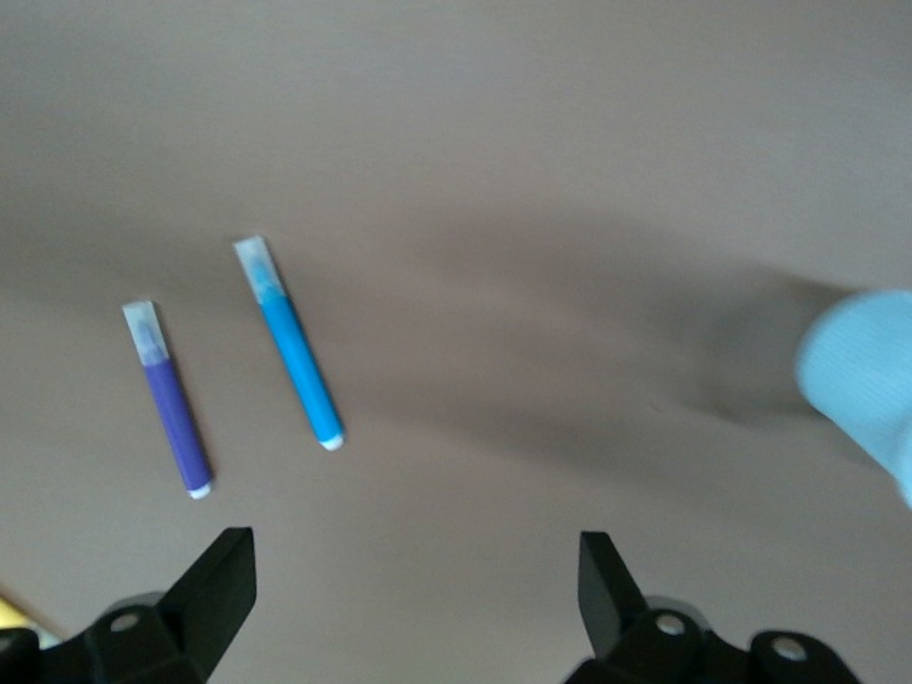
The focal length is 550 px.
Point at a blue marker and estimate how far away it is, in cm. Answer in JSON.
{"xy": [254, 257], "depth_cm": 30.0}
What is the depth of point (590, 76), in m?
0.262
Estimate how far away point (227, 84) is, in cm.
27.1
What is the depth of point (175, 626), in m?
0.112
